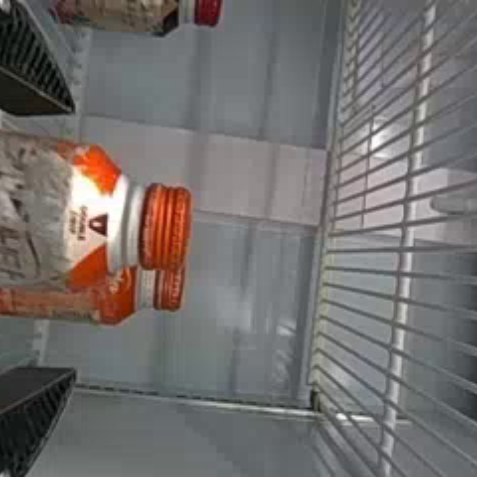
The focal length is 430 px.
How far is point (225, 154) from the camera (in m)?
0.46
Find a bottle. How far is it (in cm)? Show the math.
Location: (8, 209)
Edge pixels: (20, 283), (33, 138)
Span in the image = √((33 - 20)² + (283 - 138)²) = 146 px
Physical span ≈ 5.7 cm
Distance from the camera = focal length · physical span / span in the image = 430 · 5.7 / 146 = 16.8 cm
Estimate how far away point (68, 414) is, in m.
0.36
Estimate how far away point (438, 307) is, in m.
0.25
